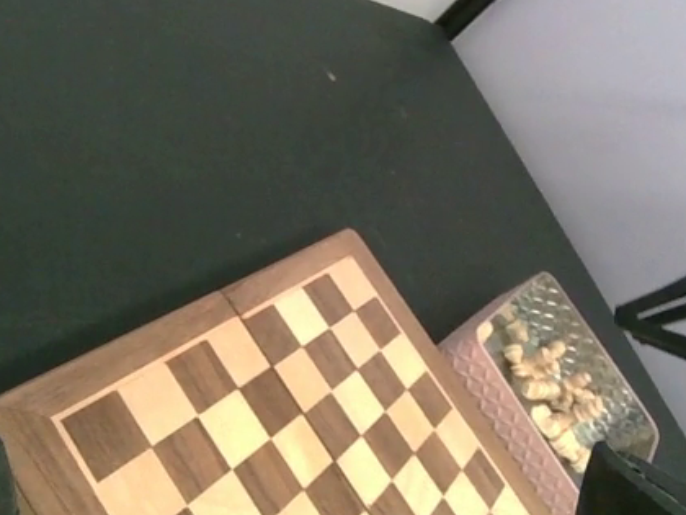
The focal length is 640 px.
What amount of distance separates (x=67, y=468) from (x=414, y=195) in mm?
421

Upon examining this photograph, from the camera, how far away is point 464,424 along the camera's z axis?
44.2 centimetres

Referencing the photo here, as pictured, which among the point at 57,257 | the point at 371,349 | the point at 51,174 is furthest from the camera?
the point at 371,349

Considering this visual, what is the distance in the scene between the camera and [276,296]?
1.255 ft

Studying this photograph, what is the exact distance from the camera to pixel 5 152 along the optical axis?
1.111ft

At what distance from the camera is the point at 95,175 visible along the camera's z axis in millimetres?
372

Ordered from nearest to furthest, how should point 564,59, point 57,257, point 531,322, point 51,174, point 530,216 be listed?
point 57,257 < point 51,174 < point 531,322 < point 530,216 < point 564,59

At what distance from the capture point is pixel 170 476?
28.1cm

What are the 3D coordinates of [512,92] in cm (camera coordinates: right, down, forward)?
(23.0, -22.6, 89.4)

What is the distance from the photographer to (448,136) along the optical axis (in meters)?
0.727

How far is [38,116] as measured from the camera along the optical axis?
1.199ft

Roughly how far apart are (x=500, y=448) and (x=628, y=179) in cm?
48.2

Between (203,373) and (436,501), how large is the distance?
166 mm

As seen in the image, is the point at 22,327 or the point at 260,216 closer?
the point at 22,327

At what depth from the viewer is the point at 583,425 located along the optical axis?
573 millimetres

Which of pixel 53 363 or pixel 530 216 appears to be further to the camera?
pixel 530 216

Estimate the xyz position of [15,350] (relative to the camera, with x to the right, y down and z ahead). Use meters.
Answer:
(-0.154, 0.044, 0.288)

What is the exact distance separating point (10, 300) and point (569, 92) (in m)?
0.745

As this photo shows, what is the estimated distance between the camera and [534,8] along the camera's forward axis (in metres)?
0.864

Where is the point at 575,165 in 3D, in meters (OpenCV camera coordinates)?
(0.298, -0.118, 0.845)

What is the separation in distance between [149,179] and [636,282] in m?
0.638

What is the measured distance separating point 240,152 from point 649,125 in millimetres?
547

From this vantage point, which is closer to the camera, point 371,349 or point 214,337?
point 214,337
